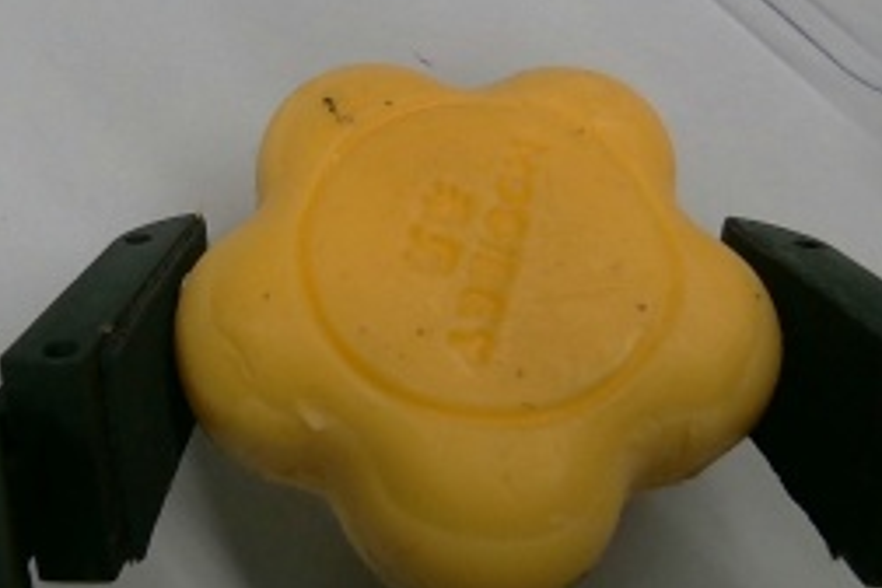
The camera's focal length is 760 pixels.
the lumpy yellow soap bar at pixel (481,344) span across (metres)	0.051
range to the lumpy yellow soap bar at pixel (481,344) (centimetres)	6.6
